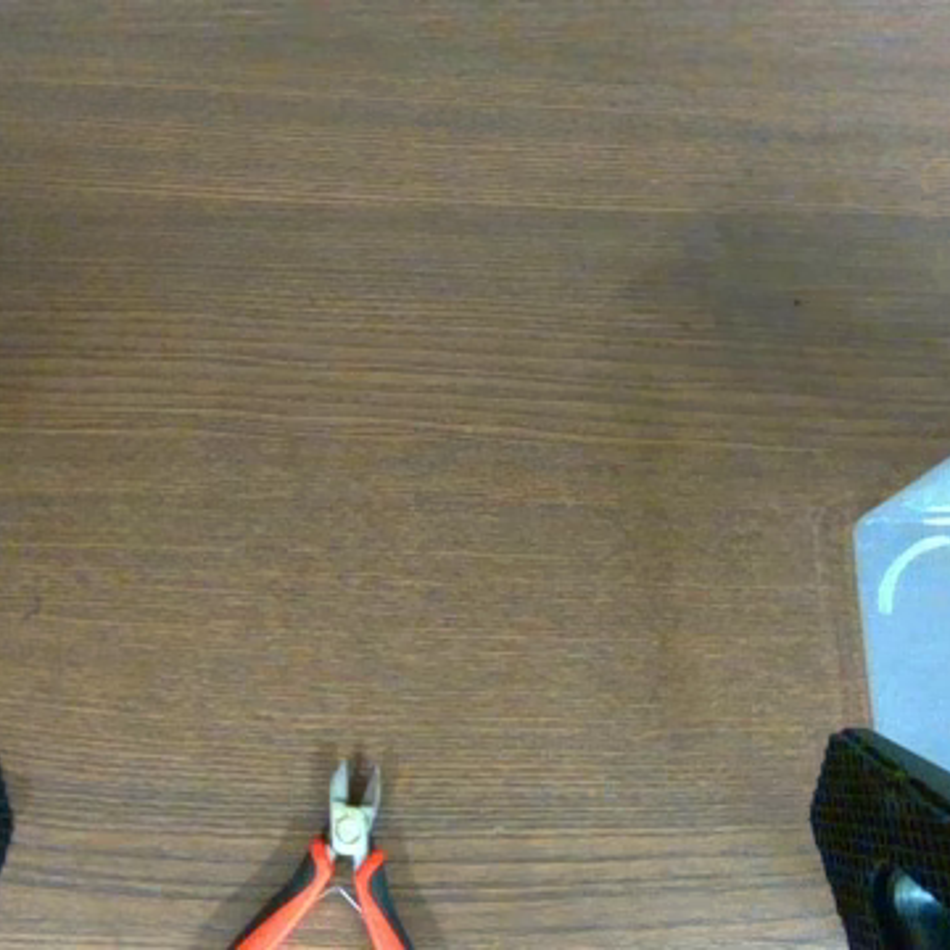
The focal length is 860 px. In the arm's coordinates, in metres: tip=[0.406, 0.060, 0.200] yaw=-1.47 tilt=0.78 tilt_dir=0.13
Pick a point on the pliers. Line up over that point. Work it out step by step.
Pliers: pixel (347, 840)
Spot straight below the gripper: (428, 770)
Error right in the image ~ -0.026 m
Error up in the image ~ -0.021 m
Image right, in the arm's axes = (cos(yaw), sin(yaw)) = (cos(-1.47), sin(-1.47)) = (0.101, -0.995)
Image up, in the arm's axes = (-sin(yaw), cos(yaw)) = (0.995, 0.101)
Move = error right * image right + error up * image up = -0.026 * (0.101, -0.995) + (-0.021) * (0.995, 0.101) = (-0.024, 0.024) m
Target = tip + move = (0.406, 0.060) + (-0.024, 0.024) = (0.382, 0.084) m
Length of the move = sqrt((-0.024)**2 + 0.024**2) = 0.034 m
Already lined up (within 0.02 m)? 0.034 >= 0.02, so no
